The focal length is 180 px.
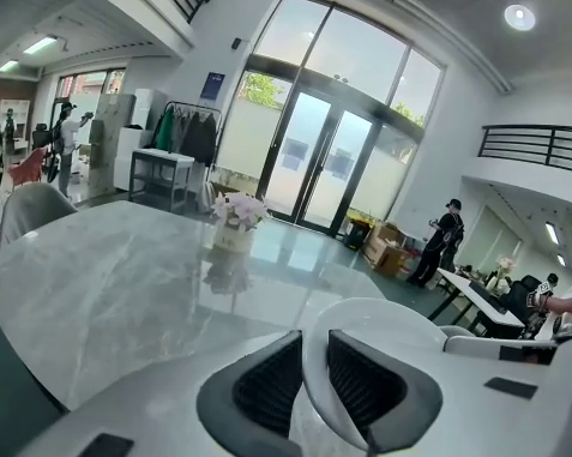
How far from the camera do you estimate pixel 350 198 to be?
3.215m

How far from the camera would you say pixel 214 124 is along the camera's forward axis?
95.91 inches

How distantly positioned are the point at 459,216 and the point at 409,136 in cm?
178.2

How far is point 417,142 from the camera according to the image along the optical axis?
281.4 cm

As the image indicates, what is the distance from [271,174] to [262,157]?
0.331 metres

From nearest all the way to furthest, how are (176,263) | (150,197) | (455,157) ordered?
(176,263) < (150,197) < (455,157)

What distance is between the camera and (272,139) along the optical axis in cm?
294.0

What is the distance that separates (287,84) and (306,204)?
212.3 cm

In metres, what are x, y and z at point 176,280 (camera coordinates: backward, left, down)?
(-0.376, 0.249, 0.112)

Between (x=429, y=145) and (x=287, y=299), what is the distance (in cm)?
379.7

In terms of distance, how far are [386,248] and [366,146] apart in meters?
1.860

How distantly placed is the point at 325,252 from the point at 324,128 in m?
2.096

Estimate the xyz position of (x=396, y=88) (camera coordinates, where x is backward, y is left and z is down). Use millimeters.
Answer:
(-2549, -1940, -2682)

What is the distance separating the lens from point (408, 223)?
9.877 ft

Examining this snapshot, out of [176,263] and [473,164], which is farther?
[473,164]

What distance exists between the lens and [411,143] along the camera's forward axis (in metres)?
2.891

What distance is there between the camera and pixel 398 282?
247.5 cm

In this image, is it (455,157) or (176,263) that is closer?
(176,263)

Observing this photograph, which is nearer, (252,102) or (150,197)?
(150,197)

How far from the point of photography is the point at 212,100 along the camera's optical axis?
8.115ft

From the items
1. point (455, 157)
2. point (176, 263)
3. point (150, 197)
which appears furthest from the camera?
point (455, 157)

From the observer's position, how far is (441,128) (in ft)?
8.077

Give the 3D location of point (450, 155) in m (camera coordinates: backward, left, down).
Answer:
(-2.578, -3.127, -1.518)
